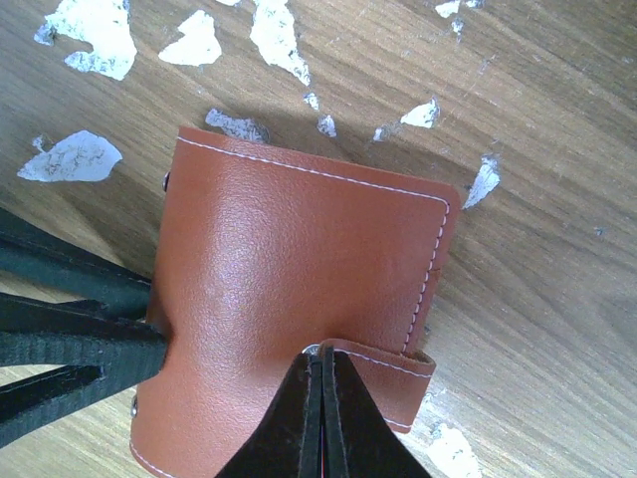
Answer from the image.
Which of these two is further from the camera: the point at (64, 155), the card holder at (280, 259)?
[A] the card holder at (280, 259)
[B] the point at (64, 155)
[B]

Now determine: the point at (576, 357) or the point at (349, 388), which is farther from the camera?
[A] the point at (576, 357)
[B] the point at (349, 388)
[A]

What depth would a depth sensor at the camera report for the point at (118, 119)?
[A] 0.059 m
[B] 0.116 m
[B]

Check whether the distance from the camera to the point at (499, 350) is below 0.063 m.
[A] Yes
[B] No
[B]

